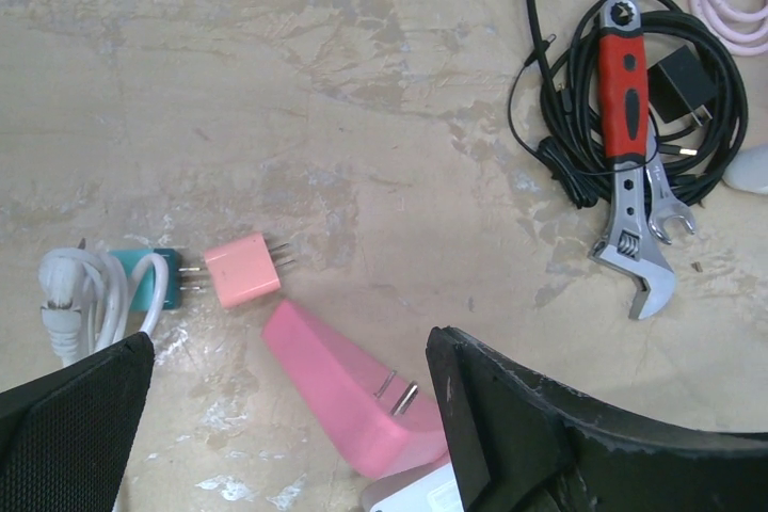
Operator: Cutting a strip off one side of this photo to lose the red-handled wrench near (622, 75) but keep the pink block near (238, 261), which side should I cut, left or right?
Robot: Right
Operator: A card covers exactly one half of the image, right or left. Which half must it be if the pink block near (238, 261) is hidden?
Robot: Left
Operator: If you cropped rows off the top of the photo one at a time, which of the pink block near (238, 261) or the red-handled wrench near (622, 75) would disappear first?
Robot: The red-handled wrench
Operator: Is 'go left' good advice for getting the gripper to the red-handled wrench near (622, 75), judging by the camera view?
Robot: No
